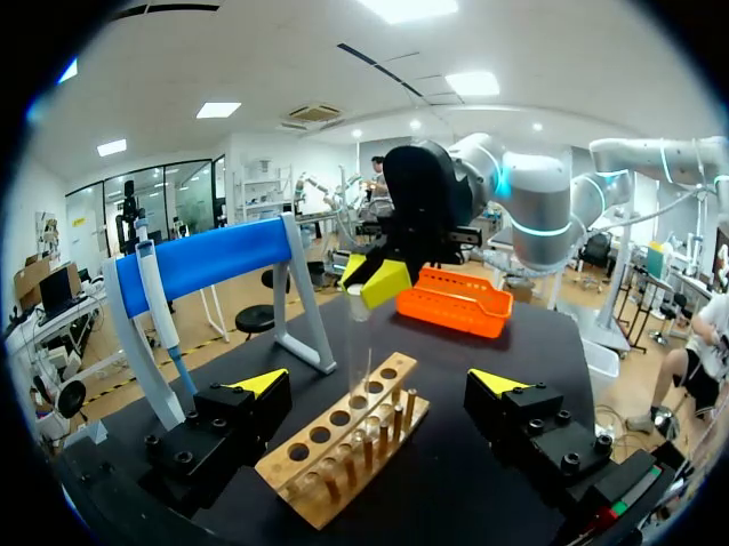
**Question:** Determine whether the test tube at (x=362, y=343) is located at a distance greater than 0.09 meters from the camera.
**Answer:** yes

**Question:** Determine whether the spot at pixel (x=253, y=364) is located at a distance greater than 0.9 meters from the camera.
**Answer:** no

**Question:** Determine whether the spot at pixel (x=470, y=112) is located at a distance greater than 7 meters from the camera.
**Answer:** no

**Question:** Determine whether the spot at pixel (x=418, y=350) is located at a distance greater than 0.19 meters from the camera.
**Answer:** yes

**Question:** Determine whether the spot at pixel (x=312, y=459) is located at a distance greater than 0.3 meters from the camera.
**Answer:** no

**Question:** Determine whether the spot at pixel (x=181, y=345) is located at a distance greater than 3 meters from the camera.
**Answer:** no

